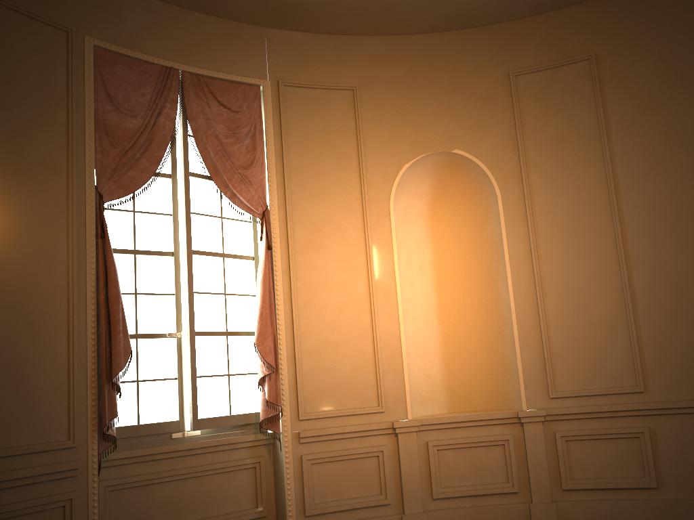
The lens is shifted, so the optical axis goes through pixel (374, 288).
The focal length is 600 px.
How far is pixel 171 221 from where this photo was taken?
15.2ft

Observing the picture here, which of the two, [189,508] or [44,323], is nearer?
[44,323]

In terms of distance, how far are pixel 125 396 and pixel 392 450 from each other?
2049 millimetres

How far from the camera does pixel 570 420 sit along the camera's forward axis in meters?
4.77

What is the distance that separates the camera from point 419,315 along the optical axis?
5.37m

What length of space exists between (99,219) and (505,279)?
3.17m

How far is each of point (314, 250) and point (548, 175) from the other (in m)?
2.06

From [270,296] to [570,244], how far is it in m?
2.47

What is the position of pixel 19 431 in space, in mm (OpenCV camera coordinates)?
(-2060, 835, 3484)

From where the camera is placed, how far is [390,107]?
17.3 feet

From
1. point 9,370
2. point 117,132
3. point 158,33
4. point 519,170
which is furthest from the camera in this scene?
point 519,170

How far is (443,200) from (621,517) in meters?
3.02

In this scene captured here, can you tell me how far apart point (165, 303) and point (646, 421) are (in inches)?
148

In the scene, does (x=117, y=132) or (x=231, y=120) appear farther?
(x=231, y=120)

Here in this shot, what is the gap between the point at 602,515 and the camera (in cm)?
459

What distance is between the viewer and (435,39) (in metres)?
5.39

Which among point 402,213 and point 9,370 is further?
point 402,213

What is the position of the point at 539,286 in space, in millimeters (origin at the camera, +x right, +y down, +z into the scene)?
(1353, -14, 4947)

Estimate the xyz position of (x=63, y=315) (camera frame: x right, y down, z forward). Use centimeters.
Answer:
(-196, 18, 379)

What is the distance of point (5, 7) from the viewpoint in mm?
3801

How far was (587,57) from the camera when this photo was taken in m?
5.04

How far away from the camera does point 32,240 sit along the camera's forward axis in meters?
3.72

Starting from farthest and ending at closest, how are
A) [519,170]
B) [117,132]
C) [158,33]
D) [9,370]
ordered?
[519,170]
[158,33]
[117,132]
[9,370]
